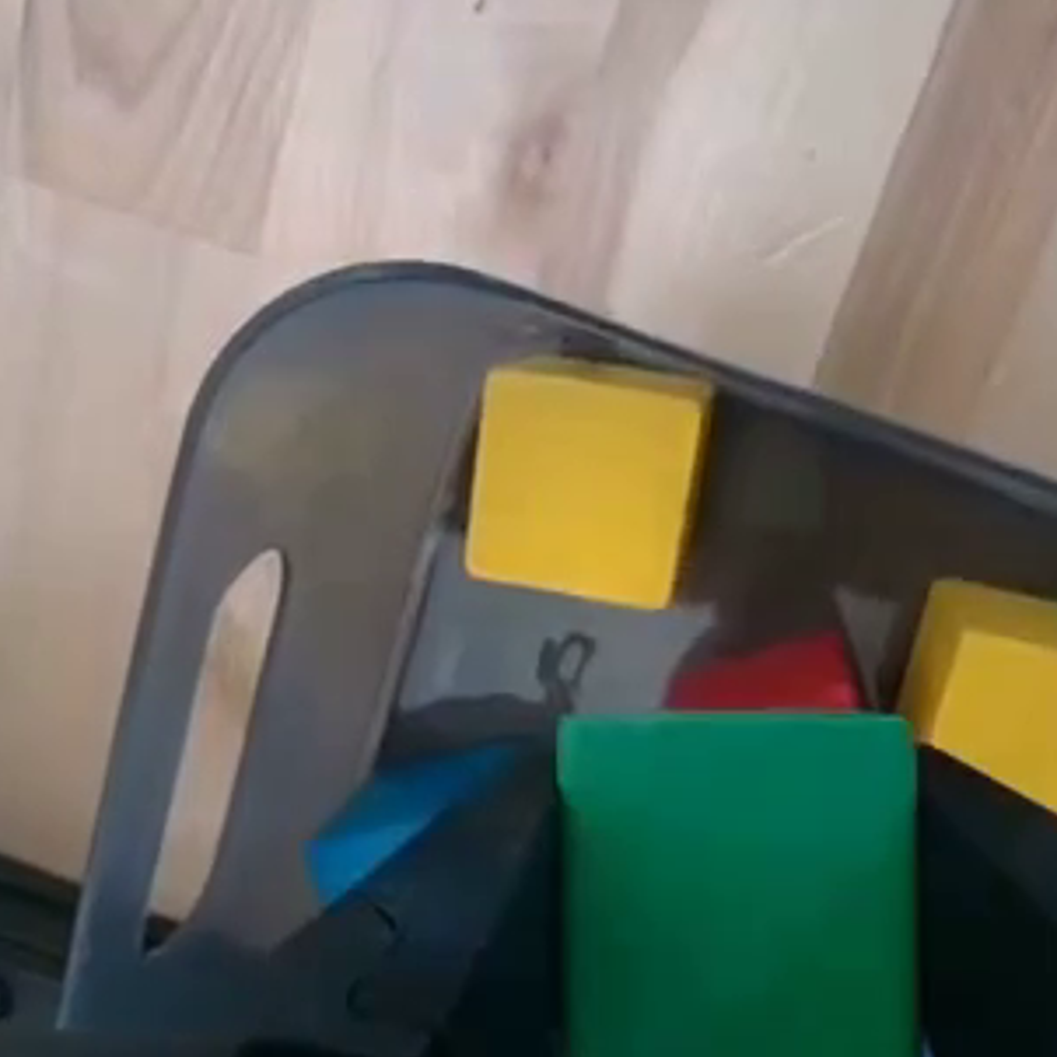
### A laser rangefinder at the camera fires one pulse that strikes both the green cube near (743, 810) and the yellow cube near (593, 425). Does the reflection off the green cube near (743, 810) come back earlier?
yes

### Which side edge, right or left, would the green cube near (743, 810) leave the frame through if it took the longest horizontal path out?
left

